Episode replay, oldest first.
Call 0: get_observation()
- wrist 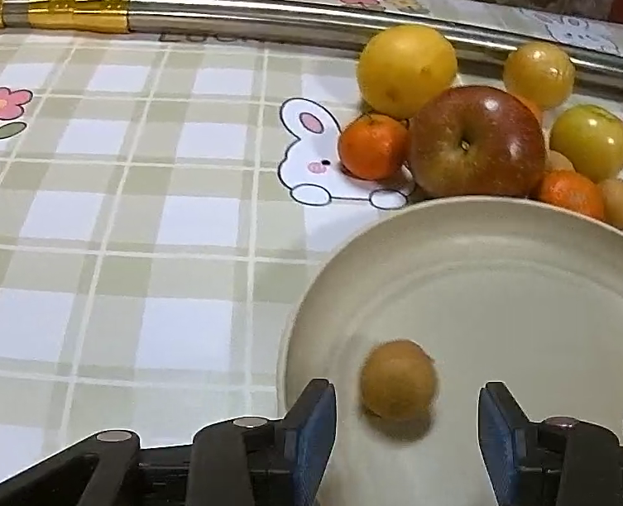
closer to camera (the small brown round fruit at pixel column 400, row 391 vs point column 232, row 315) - The small brown round fruit at pixel column 400, row 391.
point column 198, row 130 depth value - 31.7 cm.
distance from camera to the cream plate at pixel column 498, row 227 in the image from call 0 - 25.8 cm.
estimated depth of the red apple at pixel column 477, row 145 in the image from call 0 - 25.5 cm.
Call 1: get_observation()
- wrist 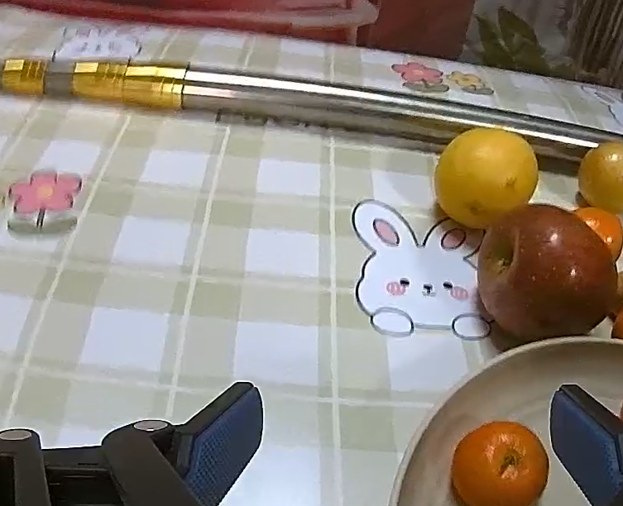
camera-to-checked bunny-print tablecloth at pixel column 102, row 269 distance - 27.6 cm.
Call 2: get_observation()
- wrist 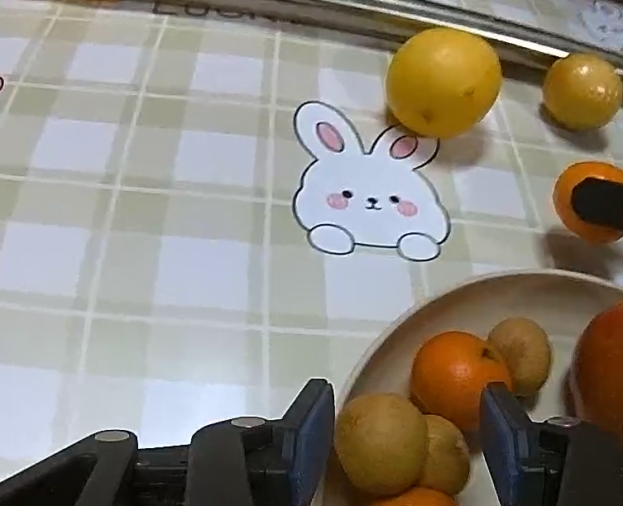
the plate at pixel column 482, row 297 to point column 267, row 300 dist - 7.8 cm.
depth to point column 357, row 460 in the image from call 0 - 18.9 cm.
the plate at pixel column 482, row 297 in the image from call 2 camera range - 21.5 cm.
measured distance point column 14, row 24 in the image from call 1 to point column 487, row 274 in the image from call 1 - 45.0 cm.
